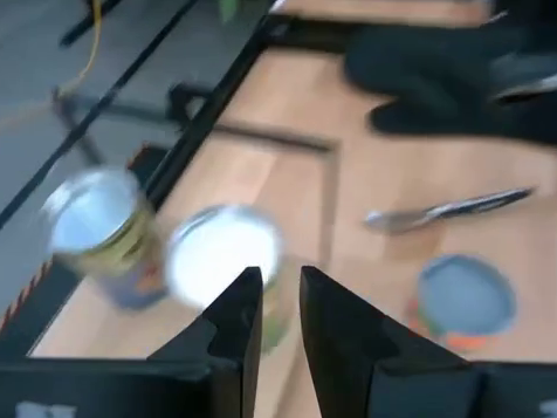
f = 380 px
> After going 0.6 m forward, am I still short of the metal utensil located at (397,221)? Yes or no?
no
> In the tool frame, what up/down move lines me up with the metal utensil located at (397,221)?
It's 7.6 cm down in the gripper's frame.
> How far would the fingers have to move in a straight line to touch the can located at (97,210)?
The gap is 17.4 cm.
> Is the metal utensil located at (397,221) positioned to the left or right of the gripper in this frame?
right
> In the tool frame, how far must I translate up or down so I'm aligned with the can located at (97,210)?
The gripper should go 2.6 cm down.
